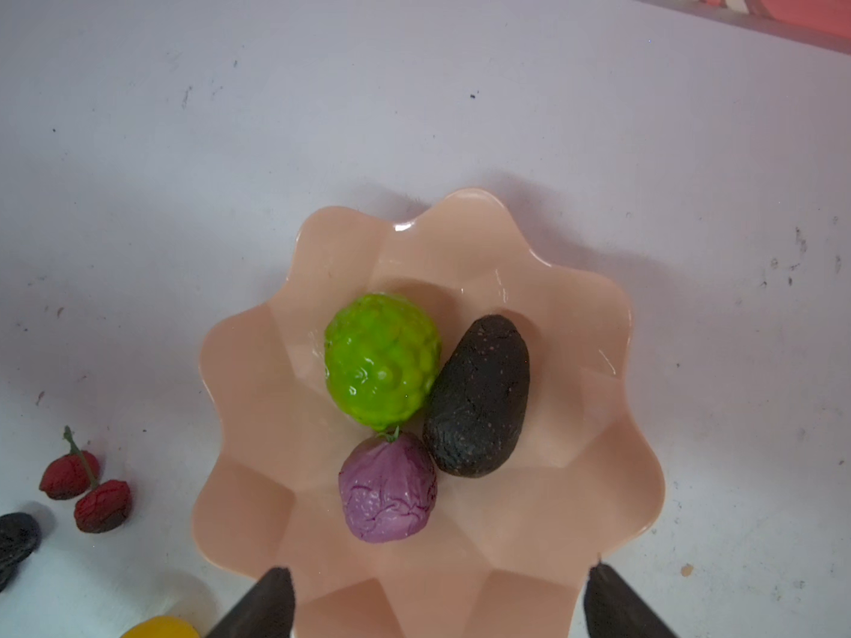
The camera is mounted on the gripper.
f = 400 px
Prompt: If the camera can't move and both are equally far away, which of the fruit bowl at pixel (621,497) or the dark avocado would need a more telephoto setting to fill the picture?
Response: the dark avocado

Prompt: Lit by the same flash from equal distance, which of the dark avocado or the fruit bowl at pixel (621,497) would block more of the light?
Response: the fruit bowl

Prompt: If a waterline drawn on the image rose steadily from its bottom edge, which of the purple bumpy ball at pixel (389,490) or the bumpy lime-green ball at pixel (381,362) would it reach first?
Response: the purple bumpy ball

